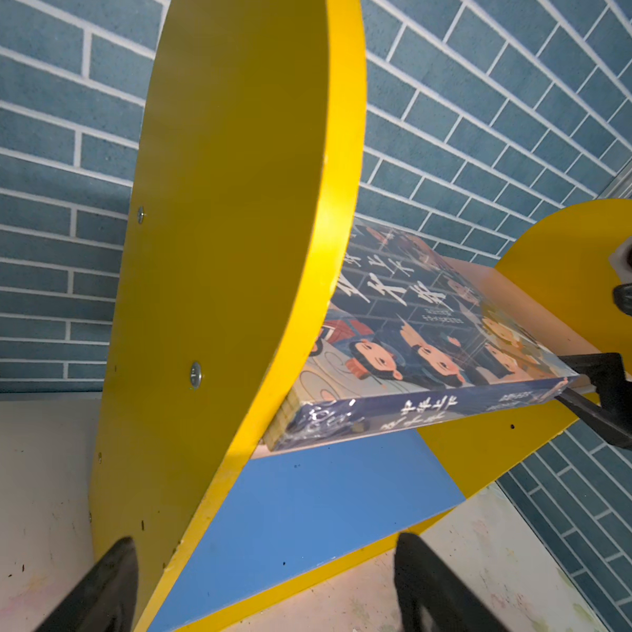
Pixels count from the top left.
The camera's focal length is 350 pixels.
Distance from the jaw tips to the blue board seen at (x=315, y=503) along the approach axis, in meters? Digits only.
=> 0.248
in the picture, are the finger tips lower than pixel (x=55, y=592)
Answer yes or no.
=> No
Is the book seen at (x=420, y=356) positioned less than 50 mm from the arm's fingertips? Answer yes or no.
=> No
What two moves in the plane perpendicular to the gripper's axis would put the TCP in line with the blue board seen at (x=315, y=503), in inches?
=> 2.6 to the right, 10.7 down
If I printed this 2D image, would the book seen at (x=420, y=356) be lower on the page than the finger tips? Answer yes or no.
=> No
